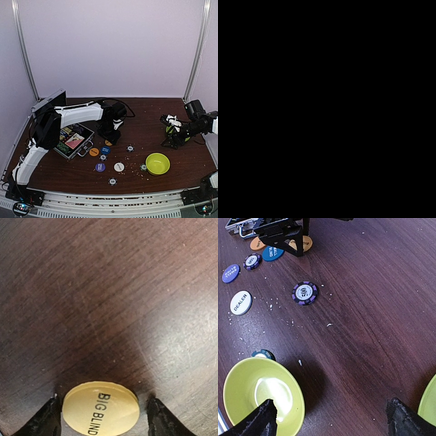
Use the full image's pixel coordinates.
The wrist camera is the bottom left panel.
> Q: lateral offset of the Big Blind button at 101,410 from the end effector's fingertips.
0.2 cm to the left
